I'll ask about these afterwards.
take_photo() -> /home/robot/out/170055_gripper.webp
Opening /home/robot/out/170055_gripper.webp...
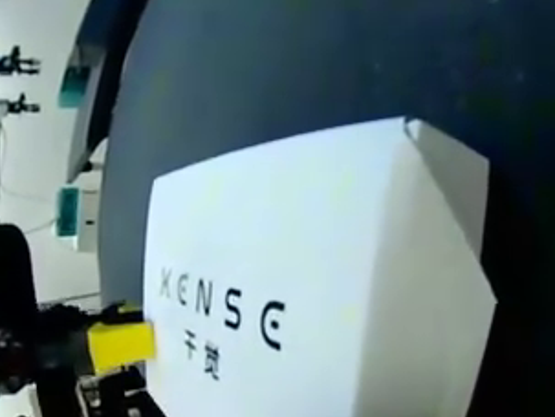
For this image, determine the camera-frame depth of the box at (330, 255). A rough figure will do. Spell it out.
One hundred two millimetres
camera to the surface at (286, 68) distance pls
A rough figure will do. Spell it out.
Two hundred fourteen millimetres
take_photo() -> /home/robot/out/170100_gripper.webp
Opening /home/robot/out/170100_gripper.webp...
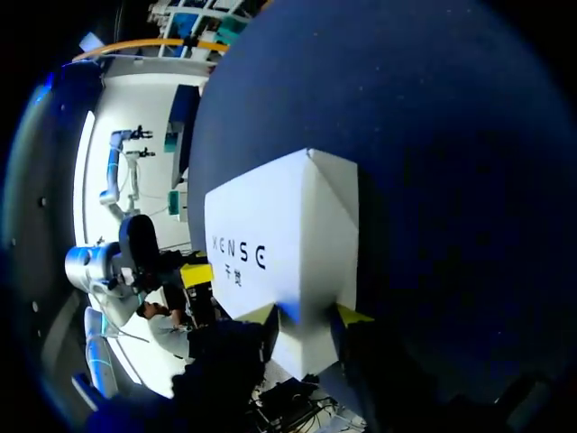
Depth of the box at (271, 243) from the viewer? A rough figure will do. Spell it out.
One hundred nine millimetres
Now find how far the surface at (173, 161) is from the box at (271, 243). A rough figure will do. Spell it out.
Two thousand two hundred forty-eight millimetres
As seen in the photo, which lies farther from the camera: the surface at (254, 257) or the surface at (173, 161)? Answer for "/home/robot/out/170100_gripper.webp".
The surface at (173, 161)
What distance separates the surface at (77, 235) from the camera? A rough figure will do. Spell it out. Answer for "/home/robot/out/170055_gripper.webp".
Two thousand five hundred twenty-one millimetres
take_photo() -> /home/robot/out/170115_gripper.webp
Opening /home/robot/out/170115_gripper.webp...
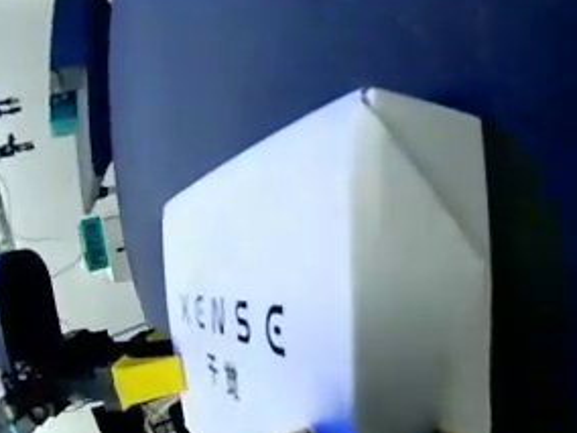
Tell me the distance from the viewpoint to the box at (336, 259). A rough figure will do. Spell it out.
Ninety-four millimetres
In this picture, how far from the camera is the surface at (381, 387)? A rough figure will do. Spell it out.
Ninety millimetres
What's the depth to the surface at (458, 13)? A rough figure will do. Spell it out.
One hundred eleven millimetres
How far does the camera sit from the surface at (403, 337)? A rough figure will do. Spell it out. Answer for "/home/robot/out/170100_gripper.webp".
Ninety-three millimetres
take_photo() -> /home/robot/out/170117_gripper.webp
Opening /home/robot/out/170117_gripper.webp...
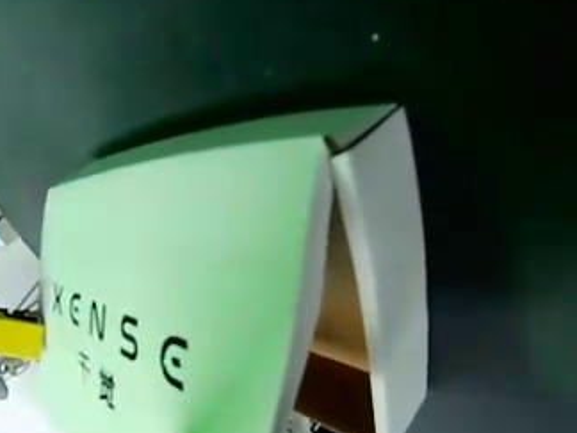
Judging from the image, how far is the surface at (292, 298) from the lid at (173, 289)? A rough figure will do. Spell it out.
Forty-one millimetres
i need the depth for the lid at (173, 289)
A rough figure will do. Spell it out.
One hundred millimetres
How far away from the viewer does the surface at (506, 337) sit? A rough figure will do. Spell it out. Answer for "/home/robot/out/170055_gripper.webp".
Ninety-five millimetres
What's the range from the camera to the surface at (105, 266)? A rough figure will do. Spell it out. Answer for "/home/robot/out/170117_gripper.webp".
One hundred thirty millimetres
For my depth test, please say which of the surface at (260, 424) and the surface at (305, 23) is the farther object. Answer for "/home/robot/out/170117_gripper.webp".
The surface at (305, 23)
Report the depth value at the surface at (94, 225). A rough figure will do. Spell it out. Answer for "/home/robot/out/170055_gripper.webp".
Two thousand six hundred five millimetres
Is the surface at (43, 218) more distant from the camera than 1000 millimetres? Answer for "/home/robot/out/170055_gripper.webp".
Yes
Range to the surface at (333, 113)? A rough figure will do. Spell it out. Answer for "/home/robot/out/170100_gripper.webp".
One hundred twenty millimetres
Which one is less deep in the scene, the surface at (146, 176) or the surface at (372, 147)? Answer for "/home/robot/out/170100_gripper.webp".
The surface at (372, 147)
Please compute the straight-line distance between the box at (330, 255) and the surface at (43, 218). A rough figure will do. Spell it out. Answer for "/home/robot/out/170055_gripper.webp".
Three thousand one hundred ten millimetres
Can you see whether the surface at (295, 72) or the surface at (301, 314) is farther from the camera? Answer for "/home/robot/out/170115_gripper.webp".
The surface at (295, 72)
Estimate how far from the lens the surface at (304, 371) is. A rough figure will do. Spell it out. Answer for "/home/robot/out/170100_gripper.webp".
One hundred two millimetres
